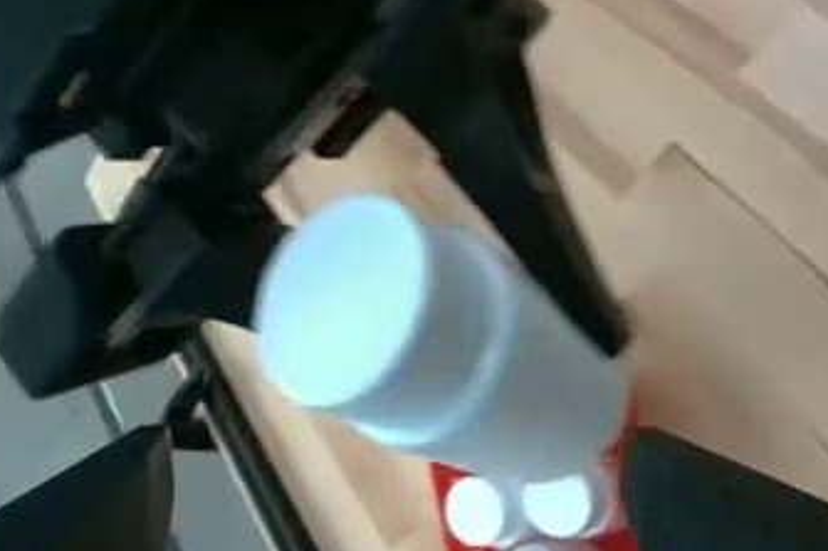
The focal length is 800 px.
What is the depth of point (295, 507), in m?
0.602
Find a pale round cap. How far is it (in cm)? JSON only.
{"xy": [347, 280], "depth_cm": 12.7}
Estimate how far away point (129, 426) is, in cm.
220.2
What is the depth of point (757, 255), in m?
0.405
